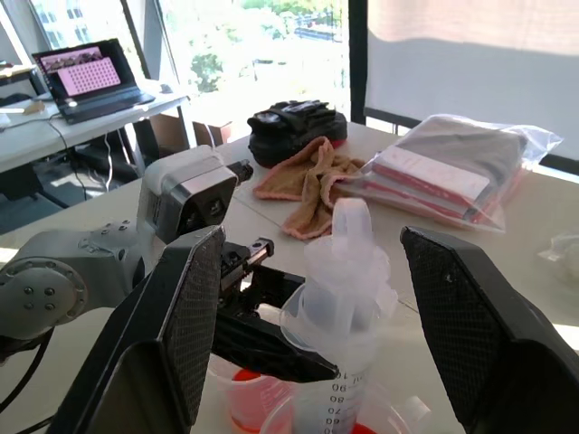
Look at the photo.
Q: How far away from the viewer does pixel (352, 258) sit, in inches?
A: approx. 5.6 in
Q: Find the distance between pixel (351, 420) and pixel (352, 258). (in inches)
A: approx. 3.6 in
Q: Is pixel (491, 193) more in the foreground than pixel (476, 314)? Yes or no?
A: no
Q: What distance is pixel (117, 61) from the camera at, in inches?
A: approx. 59.7 in
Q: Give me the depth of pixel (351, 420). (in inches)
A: approx. 6.9 in
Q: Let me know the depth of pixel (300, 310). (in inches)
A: approx. 6.1 in
